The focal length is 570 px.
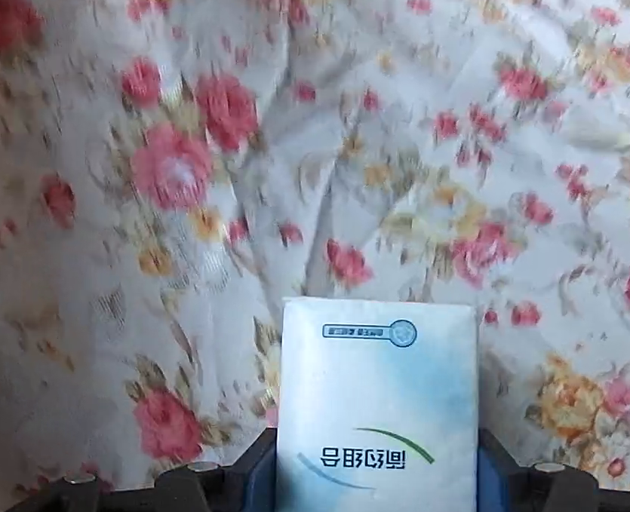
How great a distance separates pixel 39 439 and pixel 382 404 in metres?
0.090

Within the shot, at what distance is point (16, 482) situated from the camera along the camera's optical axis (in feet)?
0.398

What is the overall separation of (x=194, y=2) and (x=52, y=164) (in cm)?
7.5

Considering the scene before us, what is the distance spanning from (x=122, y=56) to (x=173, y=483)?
0.138m

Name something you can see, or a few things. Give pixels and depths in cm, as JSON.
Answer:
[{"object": "floral cloth", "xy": [150, 121], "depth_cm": 17.4}]

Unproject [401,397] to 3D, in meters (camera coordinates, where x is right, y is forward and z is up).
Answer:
(0.019, 0.120, -0.031)

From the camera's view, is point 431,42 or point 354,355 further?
point 431,42

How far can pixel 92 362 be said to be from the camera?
5.90 inches

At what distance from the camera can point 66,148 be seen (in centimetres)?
15.8

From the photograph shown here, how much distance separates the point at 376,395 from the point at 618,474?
98 mm

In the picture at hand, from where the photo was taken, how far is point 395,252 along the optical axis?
0.189 m

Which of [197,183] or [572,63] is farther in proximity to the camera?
[572,63]

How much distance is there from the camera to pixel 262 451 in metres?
0.116

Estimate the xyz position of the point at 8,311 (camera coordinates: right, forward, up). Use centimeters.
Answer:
(-8.1, 13.2, -1.3)

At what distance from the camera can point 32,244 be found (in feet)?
0.472

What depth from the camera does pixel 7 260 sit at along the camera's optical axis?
13.5 centimetres

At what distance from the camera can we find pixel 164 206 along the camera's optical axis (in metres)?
0.173

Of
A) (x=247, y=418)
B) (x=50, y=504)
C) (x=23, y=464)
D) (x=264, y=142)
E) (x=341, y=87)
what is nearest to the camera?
(x=50, y=504)
